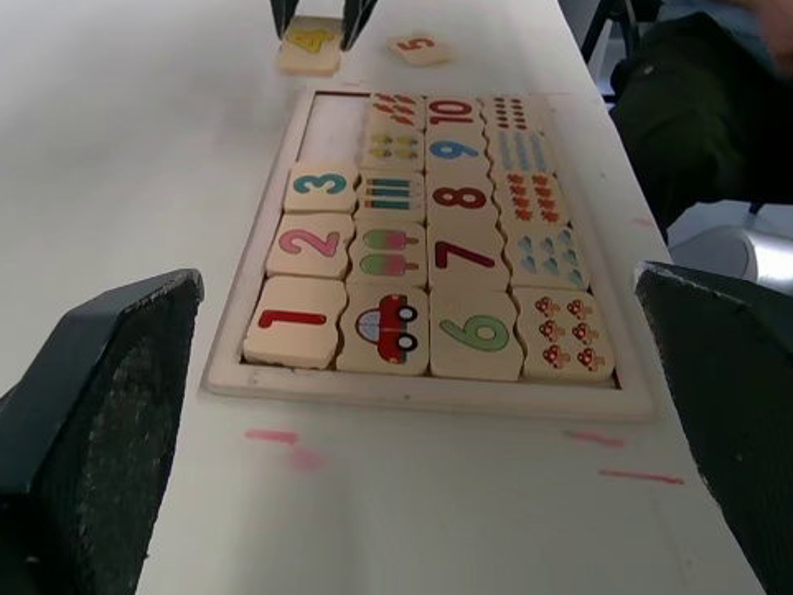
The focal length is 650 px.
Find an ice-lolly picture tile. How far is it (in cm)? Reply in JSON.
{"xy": [310, 246], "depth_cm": 23.9}
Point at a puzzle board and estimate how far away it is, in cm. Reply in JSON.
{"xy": [419, 269], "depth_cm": 22.9}
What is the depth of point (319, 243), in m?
0.240
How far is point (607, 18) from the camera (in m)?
1.077
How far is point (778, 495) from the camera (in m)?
0.070
